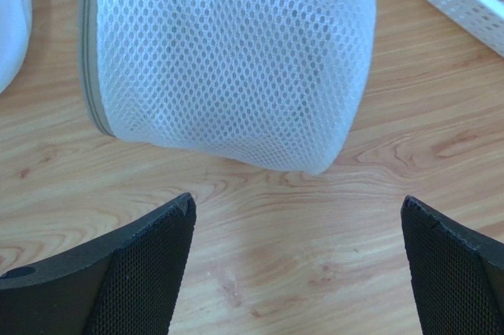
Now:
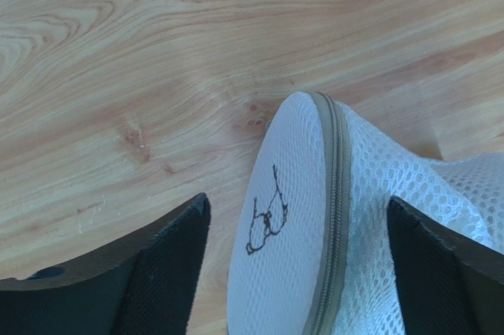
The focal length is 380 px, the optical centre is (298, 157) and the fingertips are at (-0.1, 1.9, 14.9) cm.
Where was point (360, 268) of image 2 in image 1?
out of view
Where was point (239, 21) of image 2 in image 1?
[321, 203]
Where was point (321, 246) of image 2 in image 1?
out of view
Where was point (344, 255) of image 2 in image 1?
out of view
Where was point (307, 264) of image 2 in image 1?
out of view
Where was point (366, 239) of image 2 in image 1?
out of view
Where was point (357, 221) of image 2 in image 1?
out of view
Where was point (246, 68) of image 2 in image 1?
[323, 238]
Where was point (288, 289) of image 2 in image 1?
out of view
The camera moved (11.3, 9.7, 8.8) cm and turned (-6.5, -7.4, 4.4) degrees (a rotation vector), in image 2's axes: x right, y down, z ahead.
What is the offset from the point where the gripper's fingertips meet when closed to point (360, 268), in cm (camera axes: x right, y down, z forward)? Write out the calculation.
Same point in image 1: out of view, so can't triangulate
Depth: about 14.0 cm
Right of the camera = (x - centre x) * depth / focal length = (360 - 298) * 14.0 / 380 = 2.3 cm
Down from the camera = (y - centre y) * depth / focal length = (268 - 157) * 14.0 / 380 = 4.1 cm
Offset = (right, down, depth) - fingertips = (2.3, 4.1, 14.0) - (-0.1, 1.9, 14.9) = (2.4, 2.2, -0.9) cm
Would closing now pinch that exact spot? maybe
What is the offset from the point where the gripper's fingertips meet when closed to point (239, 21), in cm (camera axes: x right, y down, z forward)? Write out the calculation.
Same point in image 1: (321, 203)
Lens distortion: small
Without the rotation = (321, 203) rotated by (6.5, 7.4, -4.4) degrees = (372, 156)
Disparity in y = 156 - 21 = 135 px
Pixels from centre = 156 - 157 = -1 px
Depth = (focal length * move down - pixels from centre * move ahead) / disparity = (380 * 9.7 - (-1) * 8.8) / 135 = (3686 - (-8.8)) / 135 = 3694.8 / 135 = 27.4 cm
Right of the camera = (x - centre x) * depth / focal length = (239 - 298) * 27.4 / 380 = -4.3 cm
Down from the camera = (y - centre y) * depth / focal length = (21 - 157) * 27.4 / 380 = -9.8 cm
Offset = (right, down, depth) - fingertips = (-4.3, -9.8, 27.4) - (-0.1, 1.9, 14.9) = (-4.2, -11.7, 12.5) cm
Would closing now pinch that exact spot? no
